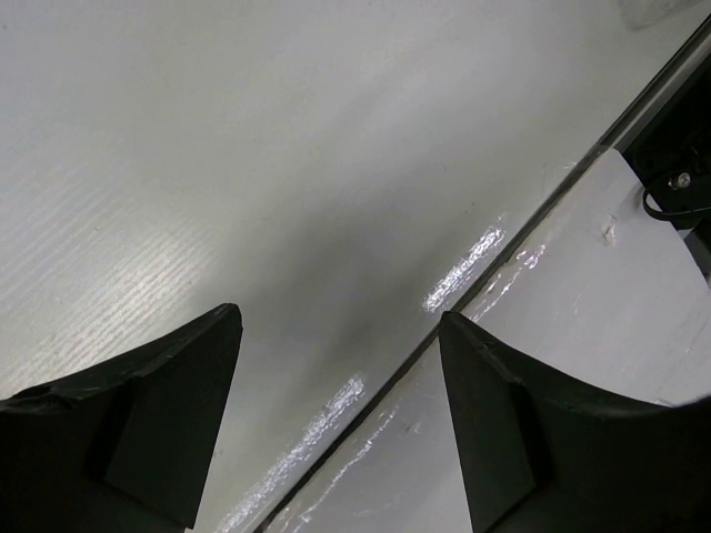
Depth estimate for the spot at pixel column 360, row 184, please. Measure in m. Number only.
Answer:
0.242
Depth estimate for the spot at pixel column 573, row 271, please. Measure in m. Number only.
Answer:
0.274
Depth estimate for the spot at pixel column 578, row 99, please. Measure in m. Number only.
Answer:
0.279
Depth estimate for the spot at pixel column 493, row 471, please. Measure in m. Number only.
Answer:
0.096
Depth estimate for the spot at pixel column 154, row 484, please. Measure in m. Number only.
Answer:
0.087
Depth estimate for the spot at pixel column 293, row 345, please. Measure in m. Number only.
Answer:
0.232
